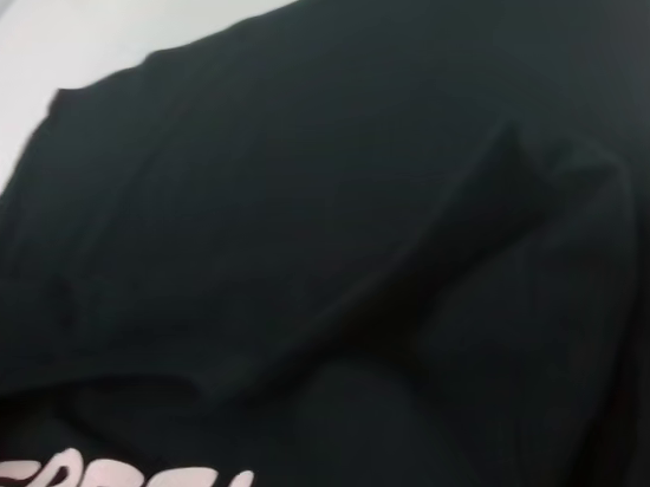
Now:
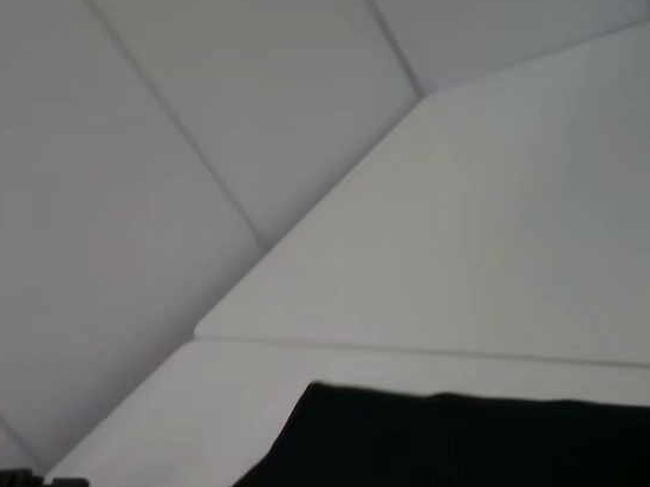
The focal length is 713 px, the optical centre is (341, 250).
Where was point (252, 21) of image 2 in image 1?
out of view
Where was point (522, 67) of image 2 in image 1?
out of view
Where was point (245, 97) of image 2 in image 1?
out of view
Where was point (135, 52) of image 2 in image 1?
out of view
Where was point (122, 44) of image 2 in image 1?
out of view
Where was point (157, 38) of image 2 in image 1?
out of view
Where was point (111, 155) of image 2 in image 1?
out of view
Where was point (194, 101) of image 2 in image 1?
out of view
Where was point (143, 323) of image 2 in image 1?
out of view
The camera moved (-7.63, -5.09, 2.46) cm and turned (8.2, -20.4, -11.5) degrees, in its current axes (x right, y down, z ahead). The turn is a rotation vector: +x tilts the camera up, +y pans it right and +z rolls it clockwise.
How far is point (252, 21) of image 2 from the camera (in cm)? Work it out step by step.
In image 1: out of view, so can't triangulate
Estimated depth ≈ 96.4 cm
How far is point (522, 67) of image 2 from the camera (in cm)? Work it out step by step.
In image 1: out of view, so can't triangulate
Estimated depth ≈ 98.9 cm
